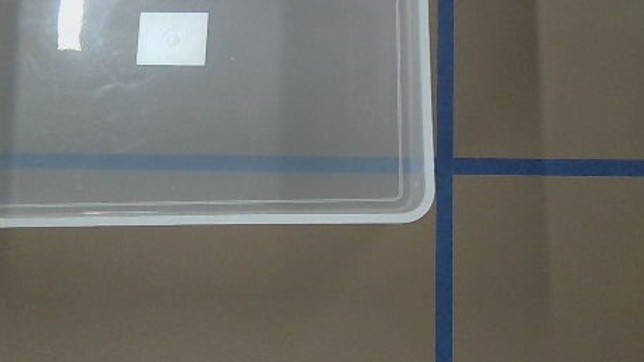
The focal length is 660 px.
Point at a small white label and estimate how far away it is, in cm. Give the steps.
Location: (171, 38)
Edge pixels: (138, 39), (206, 39)
Size in pixels = 206 - 138 = 68 px
Physical size: about 4.4 cm
Depth = focal length * physical size / size in pixels = 660 * 4.4 / 68 = 42.7 cm
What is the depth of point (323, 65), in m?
0.409
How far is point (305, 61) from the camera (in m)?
0.410
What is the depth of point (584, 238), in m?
0.384
